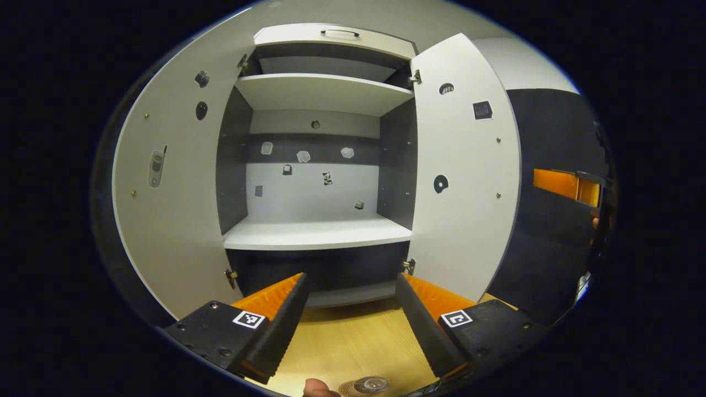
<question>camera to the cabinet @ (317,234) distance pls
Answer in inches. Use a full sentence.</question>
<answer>The depth of the cabinet @ (317,234) is 15.6in.</answer>
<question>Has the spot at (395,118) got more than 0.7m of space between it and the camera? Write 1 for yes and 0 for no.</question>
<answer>0</answer>
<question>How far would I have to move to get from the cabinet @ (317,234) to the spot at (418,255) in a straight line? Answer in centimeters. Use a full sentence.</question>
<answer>From the cabinet @ (317,234) to the spot at (418,255) it is 24.0cm.</answer>
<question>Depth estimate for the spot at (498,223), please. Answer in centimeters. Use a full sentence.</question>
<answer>Measured from the camera, the spot at (498,223) is 19.1cm away.</answer>
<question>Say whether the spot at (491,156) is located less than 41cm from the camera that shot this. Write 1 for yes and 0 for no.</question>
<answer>1</answer>
